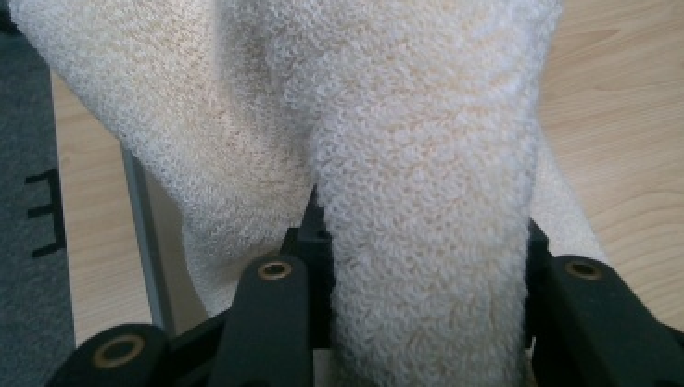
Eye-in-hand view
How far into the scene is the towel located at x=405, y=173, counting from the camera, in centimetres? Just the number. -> 7.7
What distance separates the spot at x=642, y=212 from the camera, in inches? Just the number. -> 11.6
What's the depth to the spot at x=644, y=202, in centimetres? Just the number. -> 29.6
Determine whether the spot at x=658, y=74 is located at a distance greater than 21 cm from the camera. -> yes
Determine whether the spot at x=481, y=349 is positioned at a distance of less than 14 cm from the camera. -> yes
